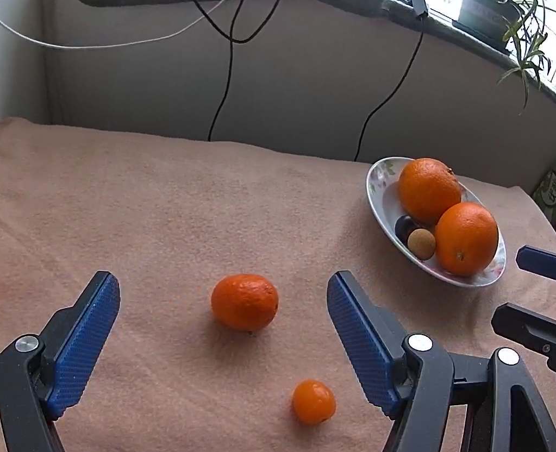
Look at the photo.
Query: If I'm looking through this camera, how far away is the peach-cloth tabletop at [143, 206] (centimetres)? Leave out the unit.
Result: 25.5
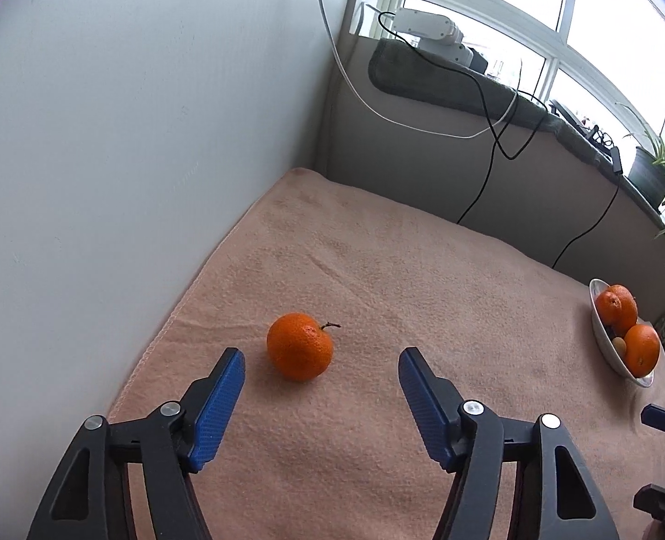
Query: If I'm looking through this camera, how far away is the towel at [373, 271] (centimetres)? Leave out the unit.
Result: 22.6
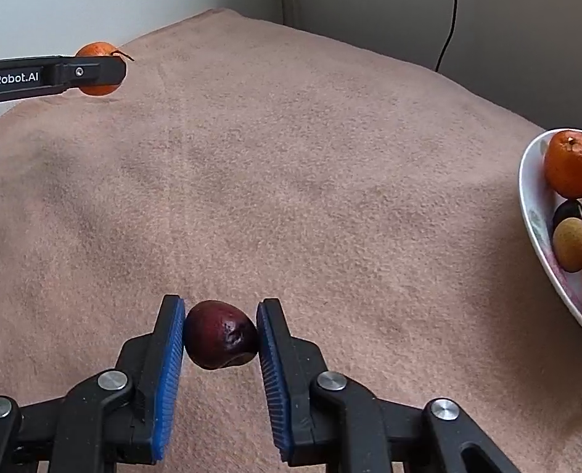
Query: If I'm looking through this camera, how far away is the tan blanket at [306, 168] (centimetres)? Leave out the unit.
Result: 23.2
